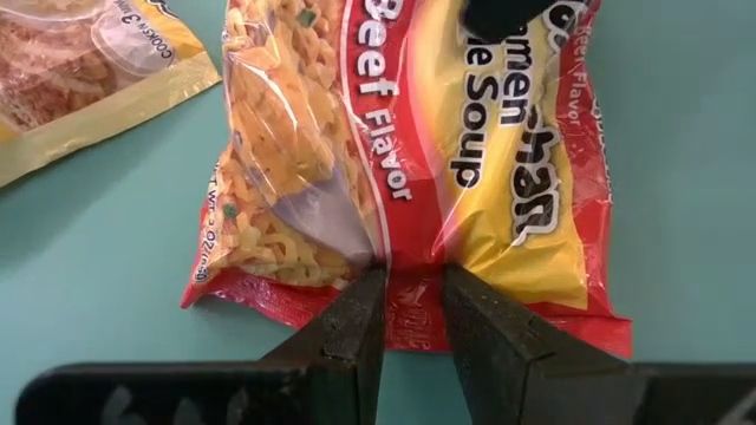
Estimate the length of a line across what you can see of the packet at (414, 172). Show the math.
Physical size ~ 10.9 cm
Edges: (217, 167), (607, 178)
Size in the image = sqrt((607 - 217)**2 + (178 - 167)**2) = 390 px
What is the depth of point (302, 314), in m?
0.110
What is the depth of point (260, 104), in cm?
9.7
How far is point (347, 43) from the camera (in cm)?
9.2
